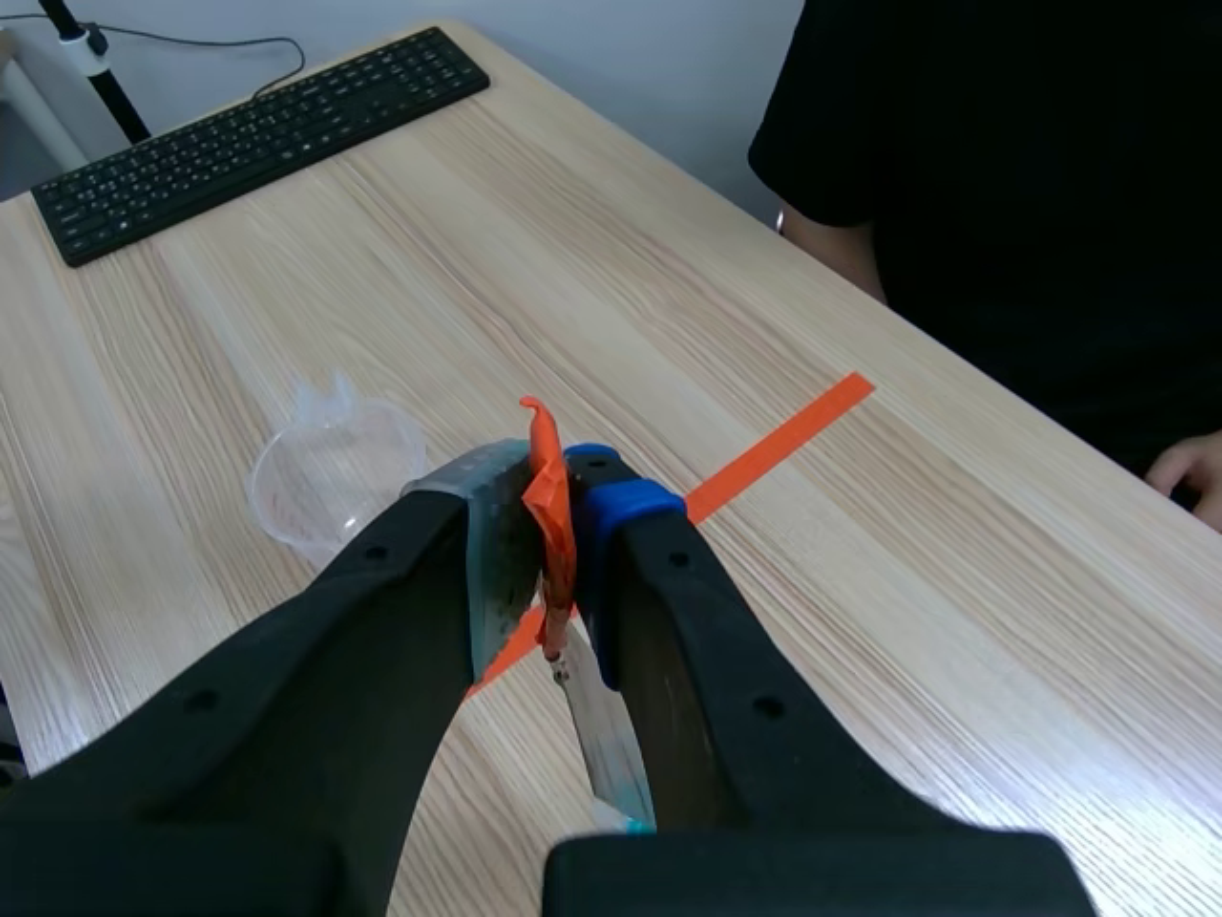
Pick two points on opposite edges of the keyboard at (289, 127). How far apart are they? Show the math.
Physical size ~ 42.1 cm
Endpoints: (49, 229), (465, 53)
Apparent size = sqrt((465 - 49)**2 + (229 - 53)**2) = 452 px
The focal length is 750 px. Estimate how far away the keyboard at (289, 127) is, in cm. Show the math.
Distance = focal length * physical size / apparent size = 750 * 42.1 / 452 = 69.9 cm
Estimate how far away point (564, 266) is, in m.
0.60
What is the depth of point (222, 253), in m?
0.64
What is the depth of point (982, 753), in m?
0.38
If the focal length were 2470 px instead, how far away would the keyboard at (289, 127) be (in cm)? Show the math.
Distance = focal length * physical size / apparent size = 2470 * 42.1 / 452 = 230.1 cm
